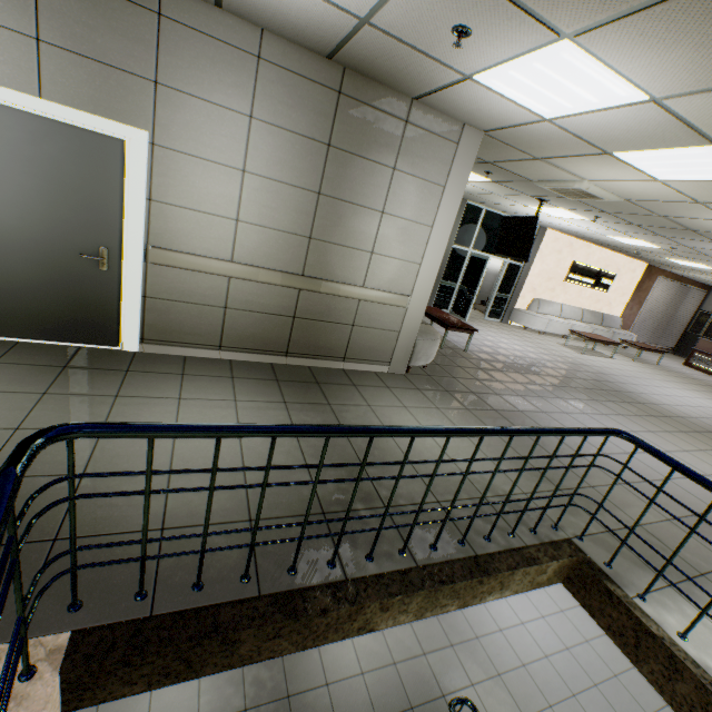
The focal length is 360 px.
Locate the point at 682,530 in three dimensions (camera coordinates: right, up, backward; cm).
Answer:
(315, -168, -344)

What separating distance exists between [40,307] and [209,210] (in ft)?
6.23

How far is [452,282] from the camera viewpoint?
11.2 meters

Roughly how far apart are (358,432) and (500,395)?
4477 millimetres

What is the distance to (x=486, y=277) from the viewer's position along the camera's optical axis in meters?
15.5

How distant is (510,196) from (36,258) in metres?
8.27

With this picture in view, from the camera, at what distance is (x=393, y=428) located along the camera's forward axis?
186cm

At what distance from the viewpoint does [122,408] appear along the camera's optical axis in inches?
118

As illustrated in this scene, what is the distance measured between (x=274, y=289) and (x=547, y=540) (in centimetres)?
365

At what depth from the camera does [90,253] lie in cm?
346

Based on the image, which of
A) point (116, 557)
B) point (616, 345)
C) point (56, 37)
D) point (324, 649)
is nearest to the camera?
point (116, 557)

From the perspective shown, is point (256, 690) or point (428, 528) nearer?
point (428, 528)

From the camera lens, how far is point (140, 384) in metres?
3.40

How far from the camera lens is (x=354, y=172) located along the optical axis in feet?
13.2

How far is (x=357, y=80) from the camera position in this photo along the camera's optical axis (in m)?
3.67

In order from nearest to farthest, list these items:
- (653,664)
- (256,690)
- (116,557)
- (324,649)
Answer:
(116,557) < (653,664) < (256,690) < (324,649)

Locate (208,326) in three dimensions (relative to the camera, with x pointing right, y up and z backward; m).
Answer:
(-1.72, 0.34, -4.16)

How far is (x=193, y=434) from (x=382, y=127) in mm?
3889

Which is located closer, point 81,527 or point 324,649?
point 81,527

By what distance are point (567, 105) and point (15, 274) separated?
5219mm

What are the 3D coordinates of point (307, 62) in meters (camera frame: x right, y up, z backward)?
(-0.47, 2.85, -3.46)

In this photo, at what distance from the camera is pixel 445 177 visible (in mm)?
4418

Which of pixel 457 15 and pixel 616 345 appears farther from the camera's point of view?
pixel 616 345
